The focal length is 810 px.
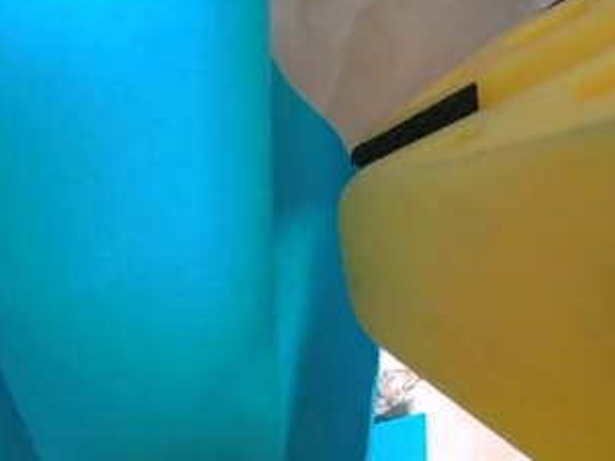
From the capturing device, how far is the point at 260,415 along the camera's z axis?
0.275 ft

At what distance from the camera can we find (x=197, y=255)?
72mm

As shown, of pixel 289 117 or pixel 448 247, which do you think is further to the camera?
pixel 289 117

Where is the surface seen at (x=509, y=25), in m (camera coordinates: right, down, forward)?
(0.029, -0.029, 0.115)

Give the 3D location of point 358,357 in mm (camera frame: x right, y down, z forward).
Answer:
(6, 15, 91)

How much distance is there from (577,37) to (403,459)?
5.8 centimetres

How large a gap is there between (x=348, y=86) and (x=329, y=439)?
4.3 centimetres

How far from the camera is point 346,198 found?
7.4 cm

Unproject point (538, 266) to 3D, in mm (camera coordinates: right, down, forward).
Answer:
(16, 2, 54)

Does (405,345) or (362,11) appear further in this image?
(362,11)

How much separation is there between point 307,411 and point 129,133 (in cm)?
4.0

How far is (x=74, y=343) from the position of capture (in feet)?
0.235

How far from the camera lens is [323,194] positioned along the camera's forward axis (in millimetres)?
91

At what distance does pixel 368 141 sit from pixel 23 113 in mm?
40

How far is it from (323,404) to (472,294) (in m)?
0.035

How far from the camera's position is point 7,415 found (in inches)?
3.01

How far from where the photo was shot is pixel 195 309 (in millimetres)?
74

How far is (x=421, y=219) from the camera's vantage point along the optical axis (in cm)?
6.4

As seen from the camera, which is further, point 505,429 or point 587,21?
point 587,21

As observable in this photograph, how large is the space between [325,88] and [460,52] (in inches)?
0.90

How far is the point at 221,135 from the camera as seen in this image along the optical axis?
7.0 centimetres
